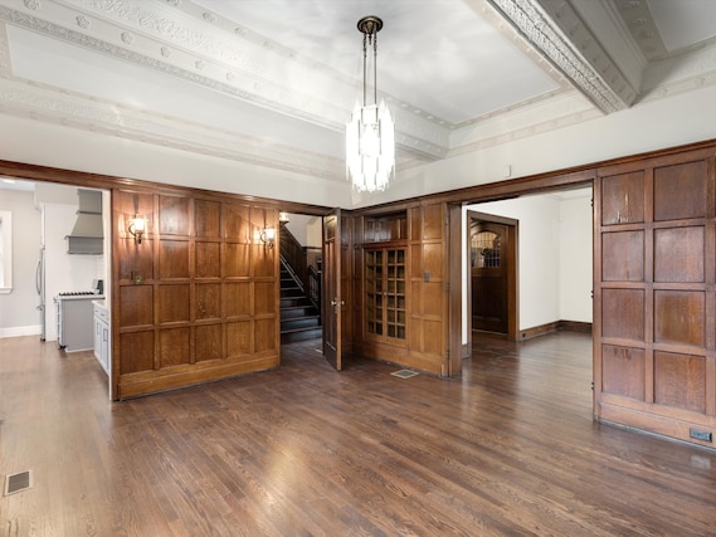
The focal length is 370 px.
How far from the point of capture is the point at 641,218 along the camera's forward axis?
338 cm

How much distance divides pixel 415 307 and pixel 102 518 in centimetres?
412

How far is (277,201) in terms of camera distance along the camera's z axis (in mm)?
5458

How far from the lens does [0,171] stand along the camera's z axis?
3516 millimetres

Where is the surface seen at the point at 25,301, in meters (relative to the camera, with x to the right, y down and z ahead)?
(-7.42, 0.73, 8.12)

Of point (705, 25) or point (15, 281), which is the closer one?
point (705, 25)

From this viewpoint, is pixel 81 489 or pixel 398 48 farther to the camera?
pixel 398 48

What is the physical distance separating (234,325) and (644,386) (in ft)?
15.2

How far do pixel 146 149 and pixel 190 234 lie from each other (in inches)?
43.6

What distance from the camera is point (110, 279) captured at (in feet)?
13.9

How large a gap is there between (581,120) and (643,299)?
1864mm

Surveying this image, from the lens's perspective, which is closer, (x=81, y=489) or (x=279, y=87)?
(x=81, y=489)

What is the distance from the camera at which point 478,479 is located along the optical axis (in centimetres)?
260

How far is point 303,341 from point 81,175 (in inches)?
184

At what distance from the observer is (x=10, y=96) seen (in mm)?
3314

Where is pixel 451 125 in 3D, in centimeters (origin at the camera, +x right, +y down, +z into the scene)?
(116, -180, 467)

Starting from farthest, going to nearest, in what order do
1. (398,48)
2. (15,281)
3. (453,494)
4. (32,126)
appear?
(15,281) → (32,126) → (398,48) → (453,494)

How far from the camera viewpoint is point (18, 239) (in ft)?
26.6

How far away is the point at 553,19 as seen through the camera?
2305 mm

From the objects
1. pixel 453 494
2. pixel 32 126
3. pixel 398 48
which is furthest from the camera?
pixel 32 126

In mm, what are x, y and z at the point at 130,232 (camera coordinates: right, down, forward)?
(-2650, -426, 4253)

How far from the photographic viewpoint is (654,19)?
9.16 feet

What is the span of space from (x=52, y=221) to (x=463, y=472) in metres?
8.70
